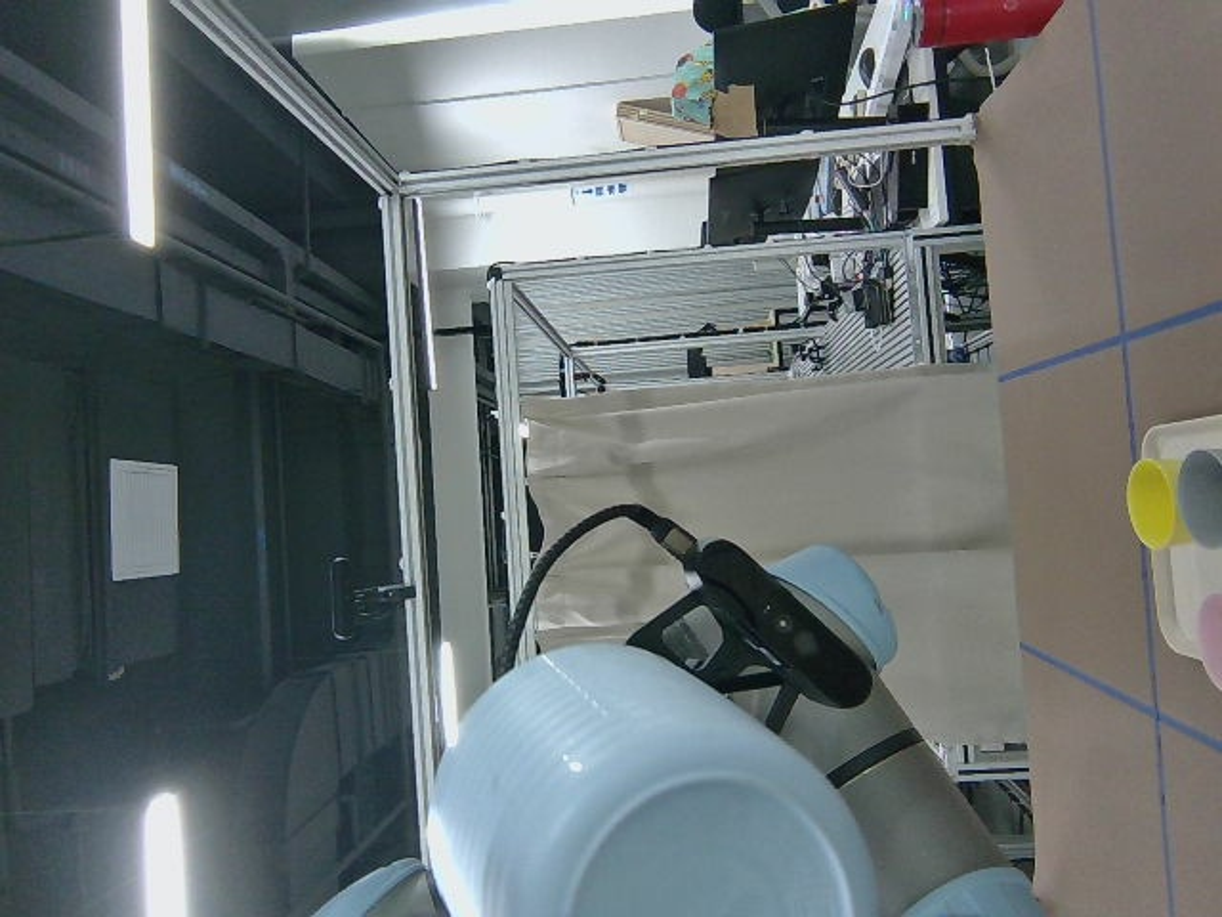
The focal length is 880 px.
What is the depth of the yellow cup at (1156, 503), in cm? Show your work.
Real size ≈ 7.5 cm
Edge pixels: (1151, 460), (1162, 549)
Size in the image = √((1162 − 1151)² + (549 − 460)²) = 90 px
Depth = focal length × real size ÷ size in the image = 880 × 7.5 ÷ 90 = 73.3 cm
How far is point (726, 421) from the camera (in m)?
1.940
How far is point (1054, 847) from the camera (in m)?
1.235
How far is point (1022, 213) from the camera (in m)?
1.183
